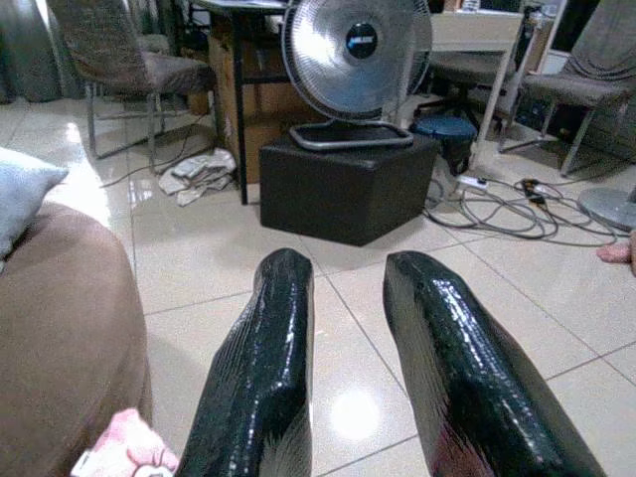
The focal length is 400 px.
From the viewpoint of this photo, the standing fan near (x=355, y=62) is one hundred twelve centimetres away.
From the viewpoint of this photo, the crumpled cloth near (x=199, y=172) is one hundred forty-seven centimetres away.
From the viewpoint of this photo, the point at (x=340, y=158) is one hundred thirteen centimetres away.
